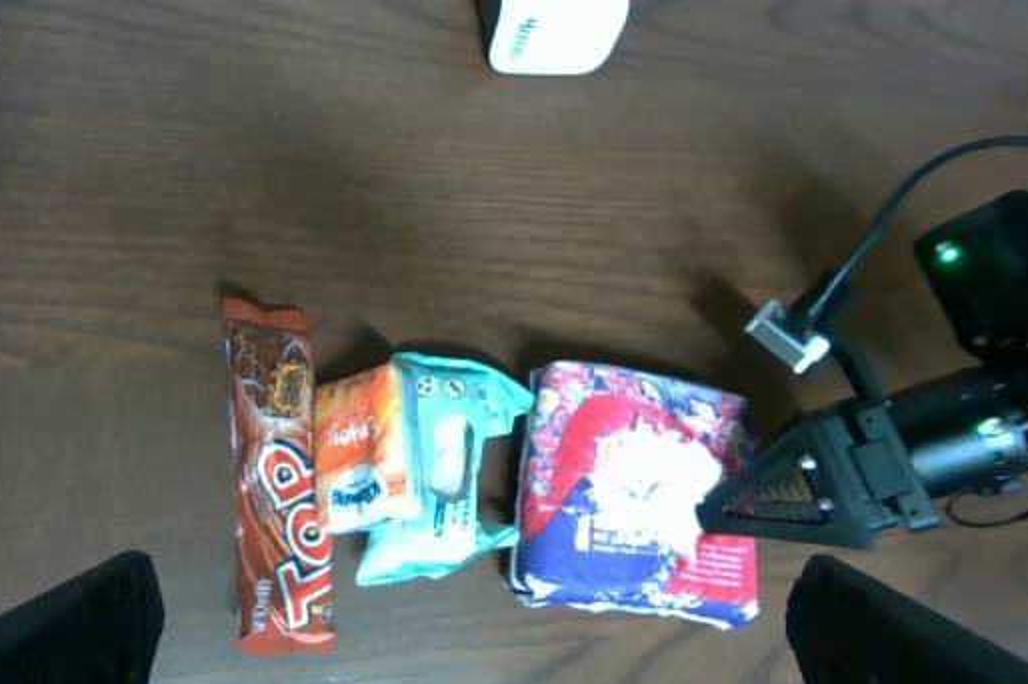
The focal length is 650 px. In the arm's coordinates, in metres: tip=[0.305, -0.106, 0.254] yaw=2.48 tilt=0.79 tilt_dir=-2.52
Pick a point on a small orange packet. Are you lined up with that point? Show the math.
Small orange packet: pixel (367, 493)
Going straight down, the gripper lands at: (326, 566)
Gap right in the picture: about 0.013 m
Gap up in the picture: about 0.033 m
Picture right, in the arm's axes = (cos(yaw), sin(yaw)) = (cos(2.48), sin(2.48)) = (-0.789, 0.614)
Picture up, in the arm's axes = (-sin(yaw), cos(yaw)) = (-0.614, -0.789)
Move = gap right * picture right + gap up * picture up = 0.013 * (-0.789, 0.614) + 0.033 * (-0.614, -0.789) = (-0.031, -0.018) m
New position = tip + move = (0.305, -0.106) + (-0.031, -0.018) = (0.274, -0.124) m
Length of the move = sqrt((-0.031)^2 + (-0.018)^2) = 0.036 m
Lined up (within 0.02 m)? 0.036 >= 0.02, so no
